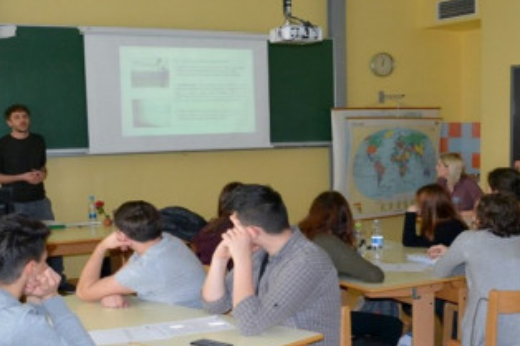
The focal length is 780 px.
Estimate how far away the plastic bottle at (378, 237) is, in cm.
527.7
